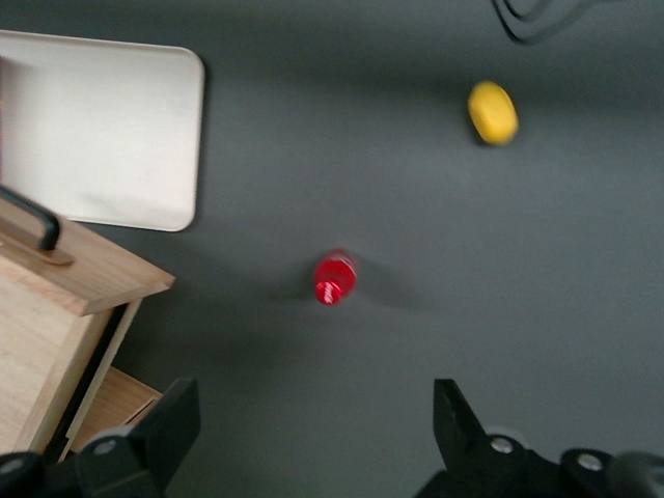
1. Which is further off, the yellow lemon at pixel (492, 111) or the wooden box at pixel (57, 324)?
the yellow lemon
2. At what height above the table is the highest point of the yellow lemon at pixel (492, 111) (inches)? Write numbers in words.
two inches
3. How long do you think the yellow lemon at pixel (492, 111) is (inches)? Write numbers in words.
three inches
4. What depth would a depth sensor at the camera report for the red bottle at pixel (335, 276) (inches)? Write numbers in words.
eighteen inches
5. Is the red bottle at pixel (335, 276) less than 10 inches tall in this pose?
yes
